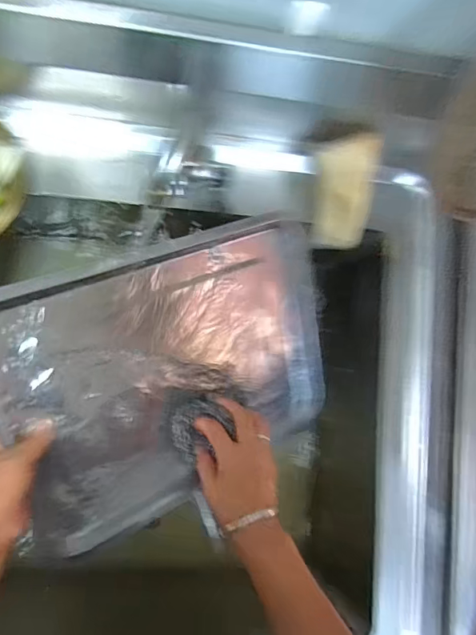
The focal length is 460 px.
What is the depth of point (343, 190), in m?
0.533
